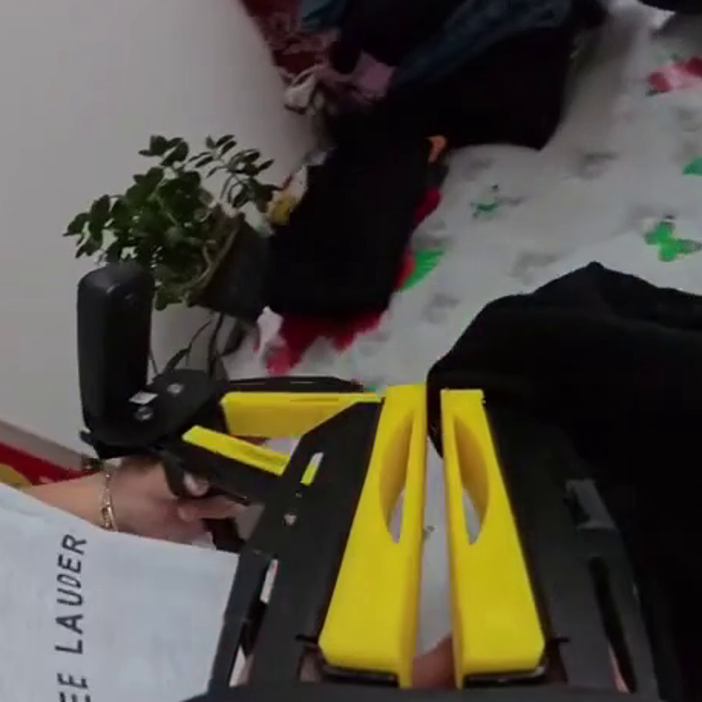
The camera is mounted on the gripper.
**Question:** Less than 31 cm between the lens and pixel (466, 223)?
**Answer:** nope

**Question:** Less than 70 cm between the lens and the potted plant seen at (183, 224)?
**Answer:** nope

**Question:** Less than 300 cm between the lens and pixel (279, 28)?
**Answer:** yep

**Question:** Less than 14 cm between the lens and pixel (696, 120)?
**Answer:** nope

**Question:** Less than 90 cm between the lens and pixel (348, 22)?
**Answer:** yep

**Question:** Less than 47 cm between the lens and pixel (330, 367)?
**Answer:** nope

